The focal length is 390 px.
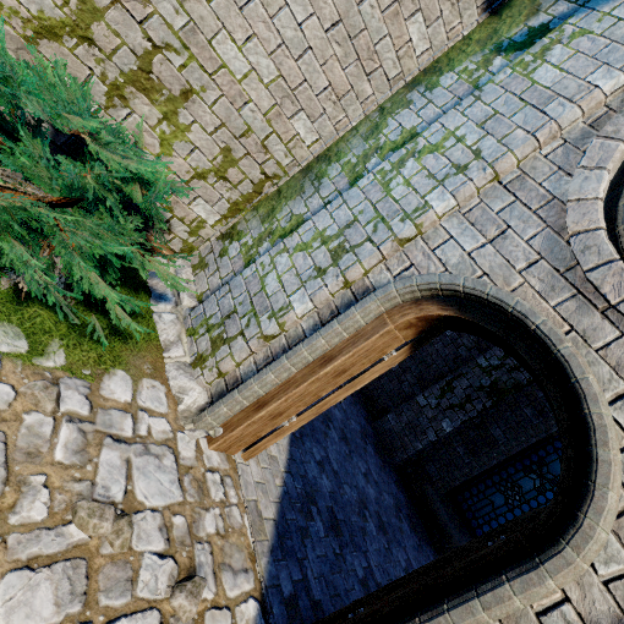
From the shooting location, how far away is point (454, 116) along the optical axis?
3620 millimetres

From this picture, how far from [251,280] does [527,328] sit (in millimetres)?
2641

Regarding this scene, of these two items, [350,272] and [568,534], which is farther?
[350,272]

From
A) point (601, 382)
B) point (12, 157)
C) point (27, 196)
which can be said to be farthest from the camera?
point (12, 157)

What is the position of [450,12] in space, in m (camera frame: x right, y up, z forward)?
(1.48, 3.12, 4.22)

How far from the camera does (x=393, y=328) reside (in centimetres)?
323

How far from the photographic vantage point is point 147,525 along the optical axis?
267 centimetres

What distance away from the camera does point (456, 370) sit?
825 cm

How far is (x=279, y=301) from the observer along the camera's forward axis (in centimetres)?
375

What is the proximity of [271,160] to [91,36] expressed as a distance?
1.87m

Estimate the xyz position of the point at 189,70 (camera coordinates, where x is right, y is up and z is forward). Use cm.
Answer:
(-112, 222, 390)

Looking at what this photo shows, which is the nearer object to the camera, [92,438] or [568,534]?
[568,534]

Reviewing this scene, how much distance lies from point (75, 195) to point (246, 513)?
9.70 ft

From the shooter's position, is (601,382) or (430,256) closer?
(601,382)

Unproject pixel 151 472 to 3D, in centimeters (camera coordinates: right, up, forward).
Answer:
(-119, -122, 296)

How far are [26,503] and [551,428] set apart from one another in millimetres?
7588

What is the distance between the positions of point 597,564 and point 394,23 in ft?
15.9

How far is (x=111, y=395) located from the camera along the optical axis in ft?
10.5

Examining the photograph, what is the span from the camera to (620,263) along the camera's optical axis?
7.79 feet

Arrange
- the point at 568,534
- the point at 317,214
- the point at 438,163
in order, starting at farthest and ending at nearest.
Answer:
the point at 317,214 → the point at 438,163 → the point at 568,534

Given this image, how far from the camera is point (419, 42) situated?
4.33 m

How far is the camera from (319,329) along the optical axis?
3314 mm

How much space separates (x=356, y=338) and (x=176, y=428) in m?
1.77
